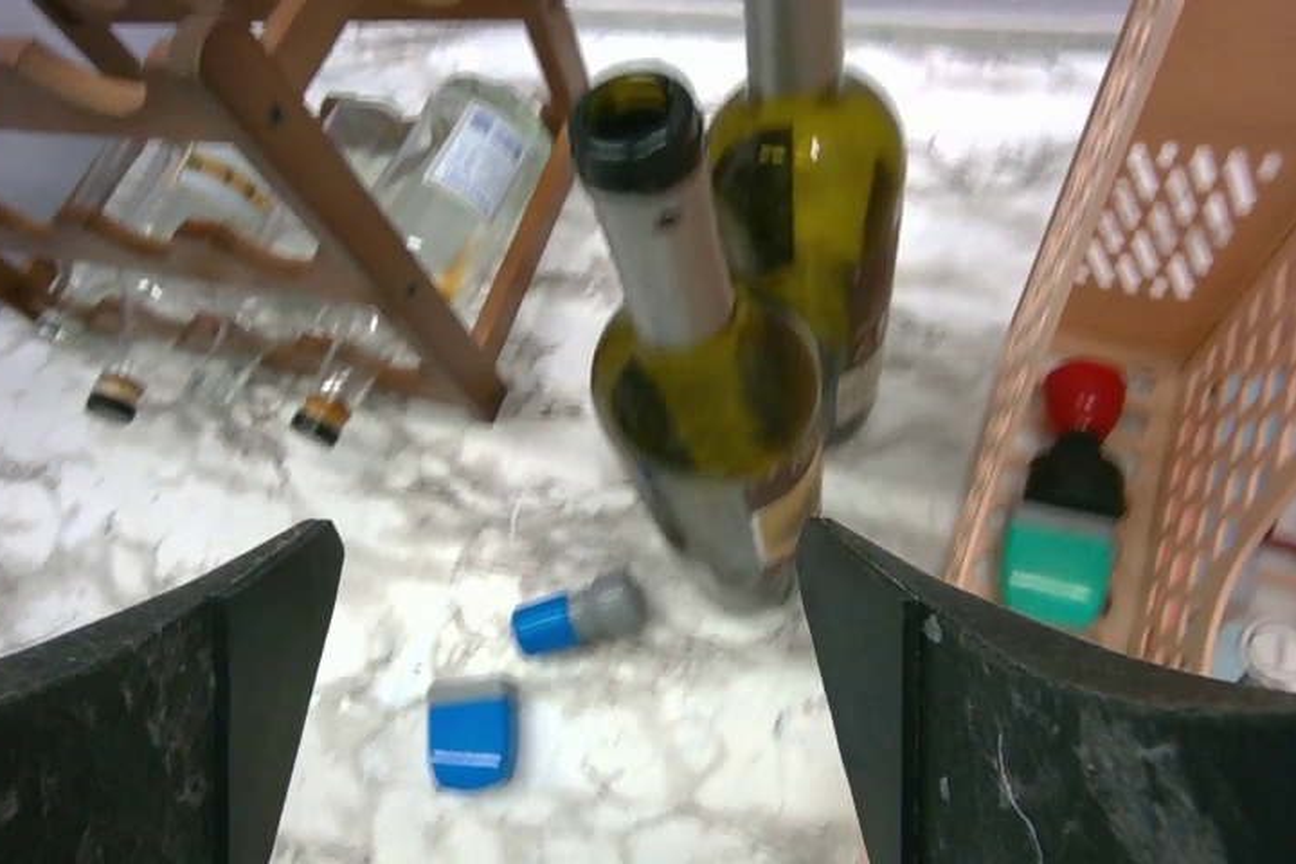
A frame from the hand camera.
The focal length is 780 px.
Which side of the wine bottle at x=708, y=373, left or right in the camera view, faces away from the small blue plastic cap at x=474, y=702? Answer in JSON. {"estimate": "right"}
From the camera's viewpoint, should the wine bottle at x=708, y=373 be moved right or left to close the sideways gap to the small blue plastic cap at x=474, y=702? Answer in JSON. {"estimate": "left"}
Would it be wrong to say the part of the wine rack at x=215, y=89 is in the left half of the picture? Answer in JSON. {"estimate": "no"}
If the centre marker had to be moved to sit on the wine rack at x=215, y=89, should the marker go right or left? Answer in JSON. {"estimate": "left"}
